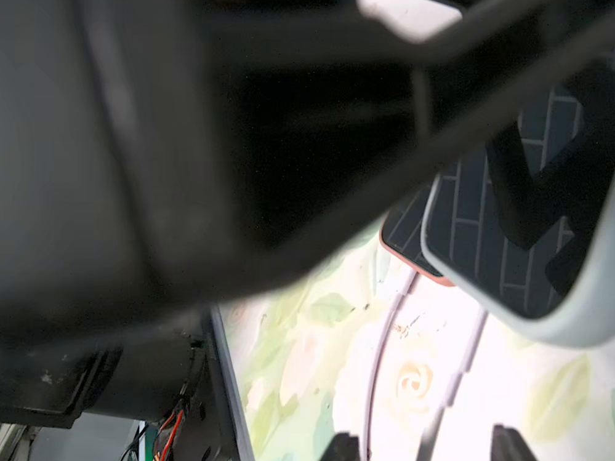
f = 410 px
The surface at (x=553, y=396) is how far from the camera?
Approximately 14.3 cm.
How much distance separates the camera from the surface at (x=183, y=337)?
Roughly 37.2 cm from the viewpoint.
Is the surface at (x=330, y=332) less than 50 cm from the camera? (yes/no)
Yes
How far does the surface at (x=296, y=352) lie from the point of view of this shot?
The surface at (x=296, y=352) sits about 29.3 cm away.
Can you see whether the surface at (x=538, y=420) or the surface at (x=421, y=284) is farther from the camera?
The surface at (x=421, y=284), it's more distant.
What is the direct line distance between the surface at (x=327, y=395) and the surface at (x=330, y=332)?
About 3.6 cm, straight-line.
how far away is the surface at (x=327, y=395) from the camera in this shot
It's 25.1 cm away.
